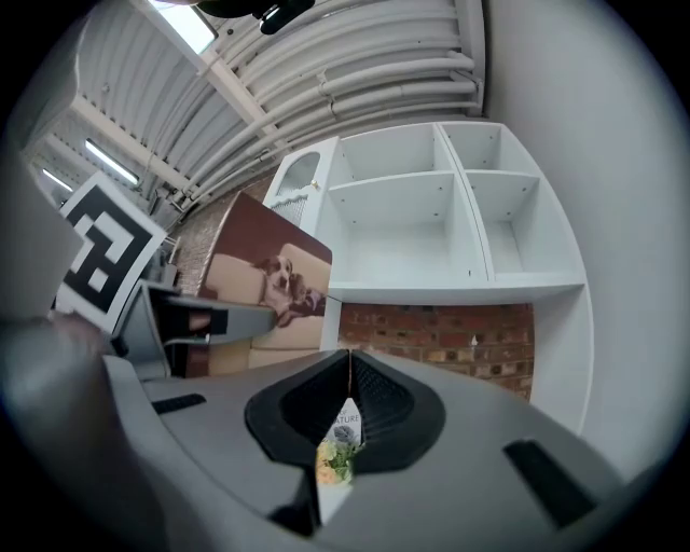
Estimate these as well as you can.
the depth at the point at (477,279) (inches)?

It's 11.4 inches away.

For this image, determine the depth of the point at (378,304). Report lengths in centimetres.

Roughly 61.5 centimetres from the viewpoint.

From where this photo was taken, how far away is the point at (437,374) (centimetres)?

It's roughly 6.9 centimetres from the lens.

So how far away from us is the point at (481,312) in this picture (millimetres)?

Approximately 470 millimetres.

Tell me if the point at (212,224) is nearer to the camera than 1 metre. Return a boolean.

false

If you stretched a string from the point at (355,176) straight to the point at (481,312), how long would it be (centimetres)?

About 79.9 centimetres.

